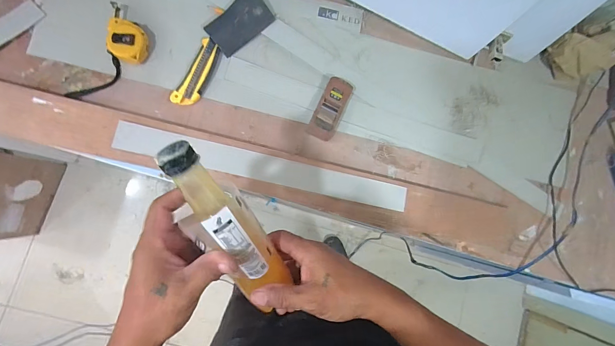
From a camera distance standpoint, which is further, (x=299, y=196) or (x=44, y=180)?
(x=44, y=180)

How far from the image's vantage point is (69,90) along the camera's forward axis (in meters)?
0.516

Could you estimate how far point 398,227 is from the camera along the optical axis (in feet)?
1.880

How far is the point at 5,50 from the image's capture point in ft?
1.672

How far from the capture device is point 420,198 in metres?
0.572

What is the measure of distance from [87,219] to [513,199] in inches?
57.60

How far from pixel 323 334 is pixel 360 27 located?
0.535 m

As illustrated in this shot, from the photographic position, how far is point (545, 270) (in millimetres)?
707

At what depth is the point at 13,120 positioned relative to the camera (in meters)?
0.487

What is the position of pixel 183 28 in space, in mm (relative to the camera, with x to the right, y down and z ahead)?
(-218, -255, 552)

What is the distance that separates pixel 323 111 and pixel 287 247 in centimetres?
27.9

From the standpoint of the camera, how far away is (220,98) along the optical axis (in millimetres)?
557

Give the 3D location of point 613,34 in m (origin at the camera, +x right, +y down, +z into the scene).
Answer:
(0.576, -0.261, 0.588)

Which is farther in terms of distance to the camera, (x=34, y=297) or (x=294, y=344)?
(x=34, y=297)

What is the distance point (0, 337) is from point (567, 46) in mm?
1939

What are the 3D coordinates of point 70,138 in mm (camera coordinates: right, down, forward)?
(-375, -55, 496)

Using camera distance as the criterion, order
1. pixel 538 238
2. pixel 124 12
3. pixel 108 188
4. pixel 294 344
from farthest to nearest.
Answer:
1. pixel 108 188
2. pixel 538 238
3. pixel 124 12
4. pixel 294 344

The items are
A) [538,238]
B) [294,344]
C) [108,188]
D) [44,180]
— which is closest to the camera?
[294,344]

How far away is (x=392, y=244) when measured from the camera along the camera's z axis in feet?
4.492

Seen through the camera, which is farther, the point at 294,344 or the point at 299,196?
the point at 299,196

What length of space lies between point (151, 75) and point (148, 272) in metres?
0.394

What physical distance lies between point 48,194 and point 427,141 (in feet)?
4.452

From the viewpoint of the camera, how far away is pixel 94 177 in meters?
1.261
